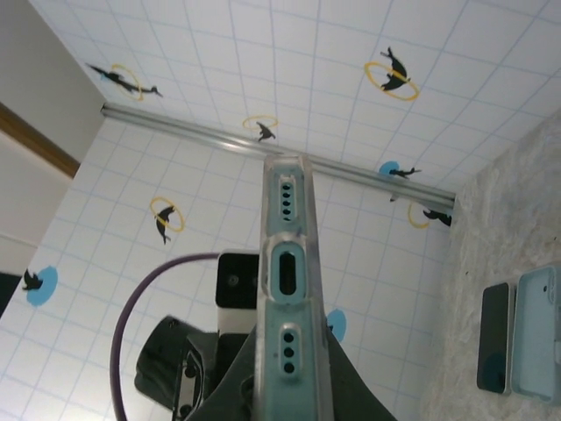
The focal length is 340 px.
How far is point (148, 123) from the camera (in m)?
0.92
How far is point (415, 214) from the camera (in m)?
0.86
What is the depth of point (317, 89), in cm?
64.0
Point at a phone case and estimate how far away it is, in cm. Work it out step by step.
Position in the image: (536, 342)
Edges: (536, 269), (536, 398)
Span in pixels = 398 − 269 = 129 px
True span ≈ 15.0 cm
Depth = focal length × true span ÷ span in pixels = 340 × 15.0 ÷ 129 = 39.5 cm
